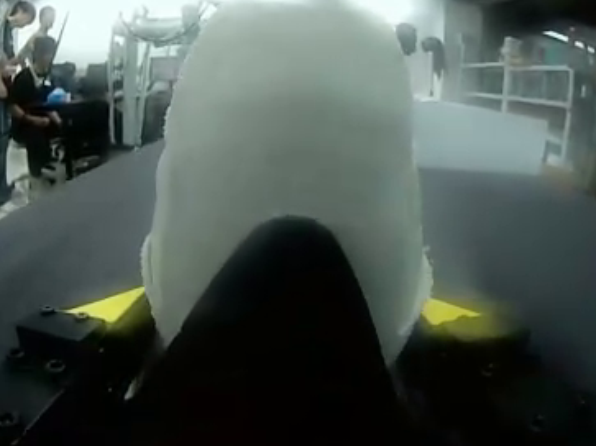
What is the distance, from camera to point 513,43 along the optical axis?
316.1 cm

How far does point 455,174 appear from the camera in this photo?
1.470ft

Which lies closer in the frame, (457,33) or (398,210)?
(398,210)

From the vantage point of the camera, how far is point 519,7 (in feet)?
11.424

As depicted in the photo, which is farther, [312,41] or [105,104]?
[105,104]

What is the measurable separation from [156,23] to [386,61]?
2.011 meters

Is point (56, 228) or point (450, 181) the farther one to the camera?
point (450, 181)

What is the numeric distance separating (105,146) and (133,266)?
85.61 inches

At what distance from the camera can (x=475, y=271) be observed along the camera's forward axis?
204 mm

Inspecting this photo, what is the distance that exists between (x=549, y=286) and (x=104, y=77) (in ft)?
8.649

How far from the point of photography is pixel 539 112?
2970mm

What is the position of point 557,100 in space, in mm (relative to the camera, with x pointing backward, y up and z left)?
(-2615, 1097, -2657)

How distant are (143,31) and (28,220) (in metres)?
1.865

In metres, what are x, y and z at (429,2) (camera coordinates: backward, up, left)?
(-3.890, 3.006, -1.921)

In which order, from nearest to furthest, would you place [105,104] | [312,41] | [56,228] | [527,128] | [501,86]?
[312,41] → [56,228] → [527,128] → [105,104] → [501,86]

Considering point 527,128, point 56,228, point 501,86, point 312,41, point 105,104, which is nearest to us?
point 312,41

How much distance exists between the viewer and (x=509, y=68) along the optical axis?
3304 millimetres

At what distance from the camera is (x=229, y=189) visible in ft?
0.197

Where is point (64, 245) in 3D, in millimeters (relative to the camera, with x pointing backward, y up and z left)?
(-186, -19, 147)

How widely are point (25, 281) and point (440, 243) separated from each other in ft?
0.894

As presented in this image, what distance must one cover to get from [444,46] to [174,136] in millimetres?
5185

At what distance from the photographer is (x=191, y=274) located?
0.066 meters

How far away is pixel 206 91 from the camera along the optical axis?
5.8 centimetres
